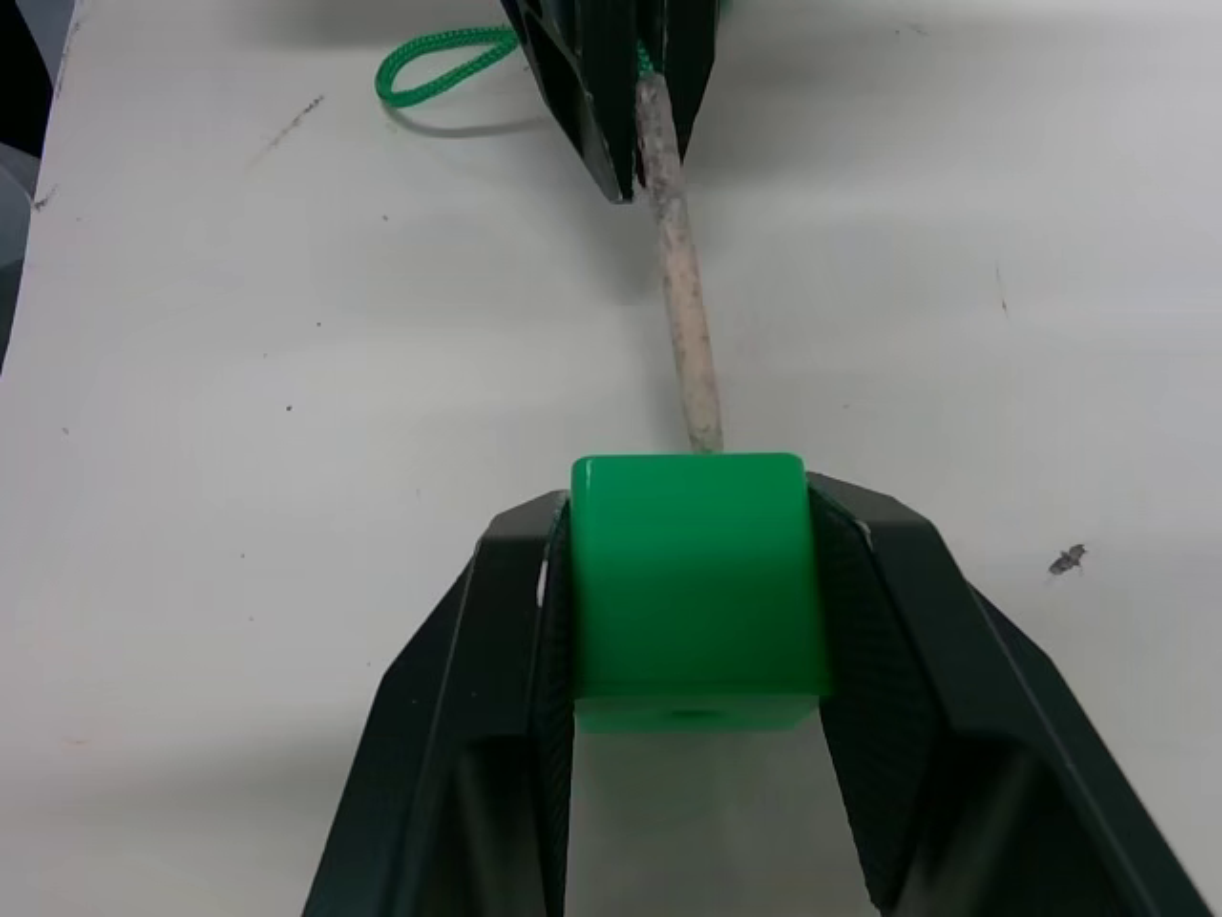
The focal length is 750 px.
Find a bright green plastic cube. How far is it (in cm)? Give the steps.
Pixel: (697, 625)
Edge pixels: (575, 595), (815, 589)
Apparent size = sqrt((815 - 575)^2 + (595 - 589)^2) = 240 px
Physical size: about 2.5 cm
Distance = focal length * physical size / apparent size = 750 * 2.5 / 240 = 7.8 cm
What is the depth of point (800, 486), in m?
0.084
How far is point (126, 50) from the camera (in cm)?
14.3
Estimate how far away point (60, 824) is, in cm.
9.5
